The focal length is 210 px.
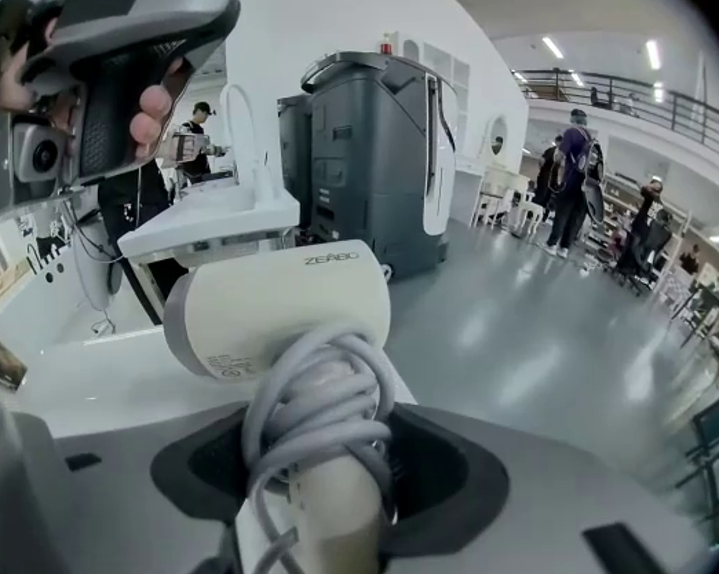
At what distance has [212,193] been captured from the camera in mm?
797

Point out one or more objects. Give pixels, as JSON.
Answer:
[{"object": "cream hair dryer", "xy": [284, 313]}, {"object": "grey cord", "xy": [320, 398]}]

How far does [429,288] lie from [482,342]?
38.8cm

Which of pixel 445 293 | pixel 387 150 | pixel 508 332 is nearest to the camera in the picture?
pixel 387 150

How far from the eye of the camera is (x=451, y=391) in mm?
630

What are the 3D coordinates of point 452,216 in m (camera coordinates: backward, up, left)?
(-2.404, 0.843, -1.123)

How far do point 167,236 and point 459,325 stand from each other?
3.528 ft

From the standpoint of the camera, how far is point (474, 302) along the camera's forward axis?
1.05 m

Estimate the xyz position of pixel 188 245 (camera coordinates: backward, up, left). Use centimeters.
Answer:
(-39.7, 10.7, 40.4)

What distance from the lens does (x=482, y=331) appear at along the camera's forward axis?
881mm

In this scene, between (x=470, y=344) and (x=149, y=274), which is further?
(x=470, y=344)

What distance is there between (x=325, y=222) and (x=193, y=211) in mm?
629

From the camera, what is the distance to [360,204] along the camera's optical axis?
85.2 centimetres

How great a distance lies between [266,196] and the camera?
1.964 ft

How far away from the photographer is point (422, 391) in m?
0.62

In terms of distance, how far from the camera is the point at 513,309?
104.6cm

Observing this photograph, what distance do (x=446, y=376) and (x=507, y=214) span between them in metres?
3.21

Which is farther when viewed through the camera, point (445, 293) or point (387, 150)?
point (445, 293)
